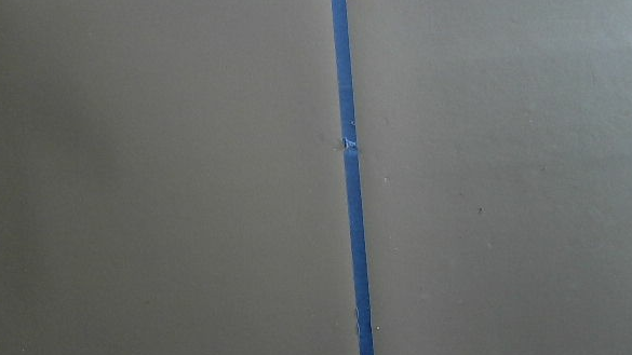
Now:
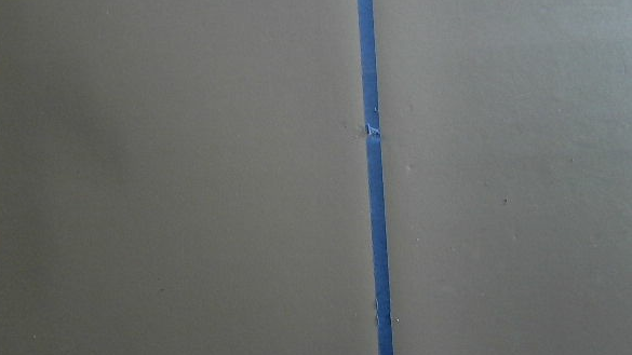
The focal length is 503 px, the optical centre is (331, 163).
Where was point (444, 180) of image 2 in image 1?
[420, 191]
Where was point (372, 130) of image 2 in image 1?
[349, 143]
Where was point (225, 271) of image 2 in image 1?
[208, 283]
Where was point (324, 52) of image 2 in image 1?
[301, 68]
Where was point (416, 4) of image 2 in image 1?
[389, 21]
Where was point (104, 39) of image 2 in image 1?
[87, 59]
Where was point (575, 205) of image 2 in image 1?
[548, 213]
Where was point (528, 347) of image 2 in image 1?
[506, 353]
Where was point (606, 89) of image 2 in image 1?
[576, 99]
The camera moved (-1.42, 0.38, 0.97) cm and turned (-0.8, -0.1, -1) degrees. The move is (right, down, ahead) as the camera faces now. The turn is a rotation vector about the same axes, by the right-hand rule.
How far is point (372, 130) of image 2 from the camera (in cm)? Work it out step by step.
In image 1: (349, 143)
Lens distortion: small
Corrected for the turn = (349, 143) rotated by (0.8, 0.1, 1) degrees = (350, 136)
Parallax in x = 350 - 372 = -22 px
Pixels from centre = 350 - 331 = 19 px
Depth = (focal length × move right - pixels from centre × move ahead) / parallax = (503 × (-1.42) - 19 × 0.97) / (-22) = (-714.26 - 18.43) / (-22) = -732.69 / (-22) = 33.3 cm
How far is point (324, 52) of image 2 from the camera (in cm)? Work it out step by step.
In image 1: (301, 68)
Lens distortion: small
Corrected for the turn = (301, 68) rotated by (0.8, 0.1, 1) degrees = (304, 60)
Parallax in x = 304 - 324 = -20 px
Pixels from centre = 304 - 331 = -27 px
Depth = (focal length × move right - pixels from centre × move ahead) / parallax = (503 × (-1.42) - (-27) × 0.97) / (-20) = (-714.26 - (-26.19)) / (-20) = -688.07 / (-20) = 34.4 cm
